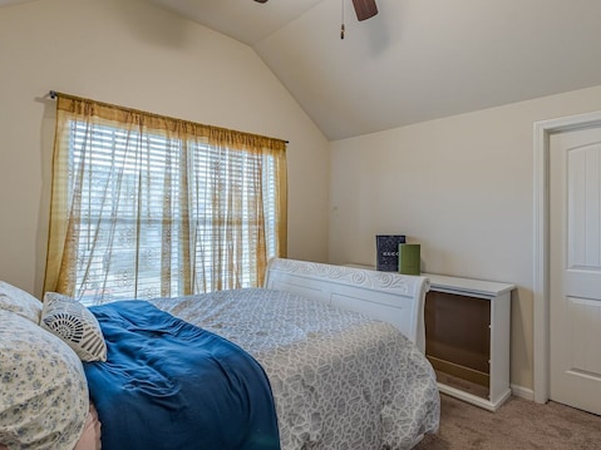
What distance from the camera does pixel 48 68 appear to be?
237cm

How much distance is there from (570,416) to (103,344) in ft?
9.84

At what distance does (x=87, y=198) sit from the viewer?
8.20ft

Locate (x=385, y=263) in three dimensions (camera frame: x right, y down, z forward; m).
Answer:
(0.81, 0.37, 3.25)

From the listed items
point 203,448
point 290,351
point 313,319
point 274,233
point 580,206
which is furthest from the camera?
point 274,233

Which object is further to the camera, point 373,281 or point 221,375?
point 373,281

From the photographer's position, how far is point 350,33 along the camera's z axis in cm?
290

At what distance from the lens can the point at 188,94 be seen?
120 inches

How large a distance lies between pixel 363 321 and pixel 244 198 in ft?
6.15

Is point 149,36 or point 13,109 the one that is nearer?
point 13,109

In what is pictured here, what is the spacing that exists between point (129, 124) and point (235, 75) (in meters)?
1.22

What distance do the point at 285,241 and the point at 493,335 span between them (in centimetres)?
207

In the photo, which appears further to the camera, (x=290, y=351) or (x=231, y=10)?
(x=231, y=10)

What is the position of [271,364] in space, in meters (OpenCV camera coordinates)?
(-0.12, 0.59, 1.44)

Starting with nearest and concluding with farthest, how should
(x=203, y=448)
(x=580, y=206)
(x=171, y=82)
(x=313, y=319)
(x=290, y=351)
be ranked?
(x=203, y=448) < (x=290, y=351) < (x=313, y=319) < (x=580, y=206) < (x=171, y=82)

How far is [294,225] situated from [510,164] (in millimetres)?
2136

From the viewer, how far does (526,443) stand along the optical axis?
208 cm

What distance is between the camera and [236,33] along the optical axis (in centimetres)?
329

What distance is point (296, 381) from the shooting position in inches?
56.6

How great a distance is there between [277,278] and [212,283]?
0.61 metres

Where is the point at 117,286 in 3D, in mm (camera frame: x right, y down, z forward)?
(-1420, 477, 2645)

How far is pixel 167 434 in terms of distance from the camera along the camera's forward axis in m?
1.08

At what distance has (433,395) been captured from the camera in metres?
1.82
